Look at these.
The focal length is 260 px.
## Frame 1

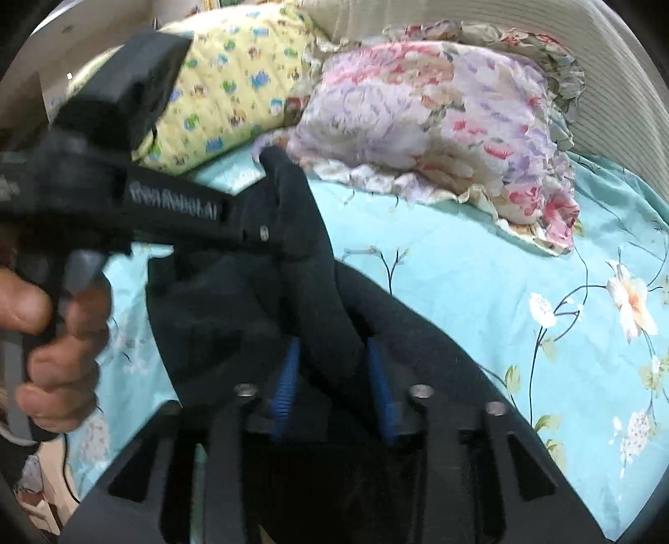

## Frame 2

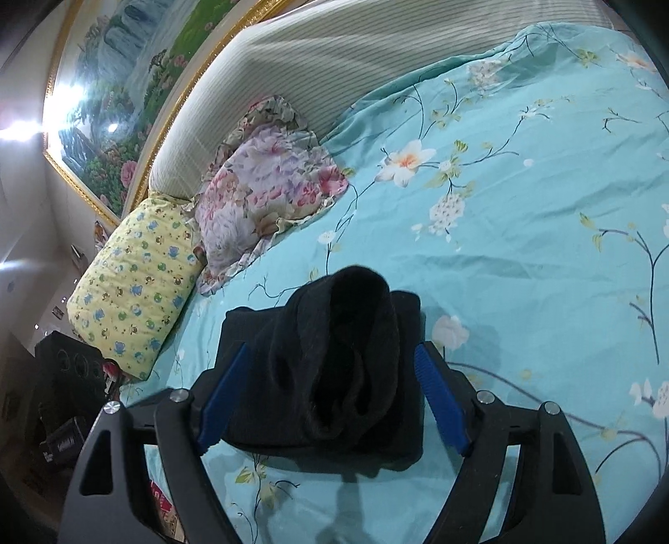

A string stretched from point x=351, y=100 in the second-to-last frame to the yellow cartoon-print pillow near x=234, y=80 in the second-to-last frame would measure 8.2 inches.
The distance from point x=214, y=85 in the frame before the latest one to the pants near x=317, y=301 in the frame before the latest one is 16.0 inches.
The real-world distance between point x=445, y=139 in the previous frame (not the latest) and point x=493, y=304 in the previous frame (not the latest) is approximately 7.0 inches.
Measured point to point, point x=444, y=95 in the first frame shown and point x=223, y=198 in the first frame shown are 11.1 inches apart.
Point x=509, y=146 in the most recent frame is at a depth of 8.3 inches.
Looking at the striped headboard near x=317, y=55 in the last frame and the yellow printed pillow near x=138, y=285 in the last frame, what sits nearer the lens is the striped headboard.
